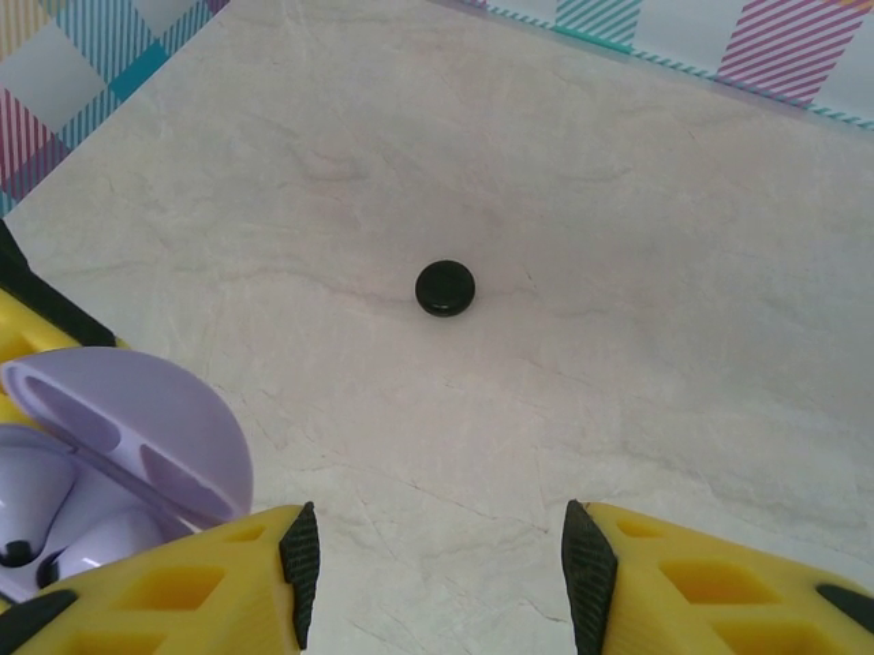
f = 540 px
Where in the image can you see the black round case?
(445, 287)
